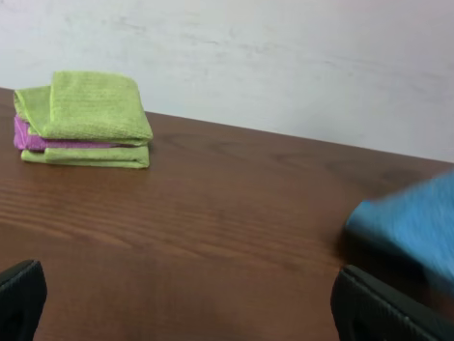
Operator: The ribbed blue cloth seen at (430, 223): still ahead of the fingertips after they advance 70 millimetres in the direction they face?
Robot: yes
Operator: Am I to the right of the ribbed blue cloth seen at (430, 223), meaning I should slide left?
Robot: no
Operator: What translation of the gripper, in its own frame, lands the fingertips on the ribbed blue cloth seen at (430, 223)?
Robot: right: 222 millimetres; down: 98 millimetres; forward: 161 millimetres
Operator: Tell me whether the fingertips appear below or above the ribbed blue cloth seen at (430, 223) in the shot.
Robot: below
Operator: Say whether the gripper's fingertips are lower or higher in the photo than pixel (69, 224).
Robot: lower
